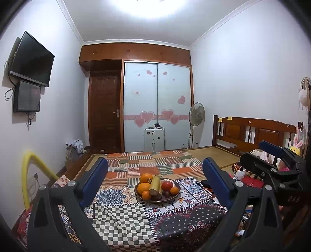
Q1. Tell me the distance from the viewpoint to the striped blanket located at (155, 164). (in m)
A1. 1.226 meters

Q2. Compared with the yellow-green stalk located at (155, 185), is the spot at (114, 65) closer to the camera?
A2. nope

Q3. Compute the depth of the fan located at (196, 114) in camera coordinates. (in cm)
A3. 206.1 centimeters

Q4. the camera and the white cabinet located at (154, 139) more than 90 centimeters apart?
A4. yep

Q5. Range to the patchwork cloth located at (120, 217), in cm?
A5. 30.8 centimeters

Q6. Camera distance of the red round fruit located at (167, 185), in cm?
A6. 44.5 centimeters

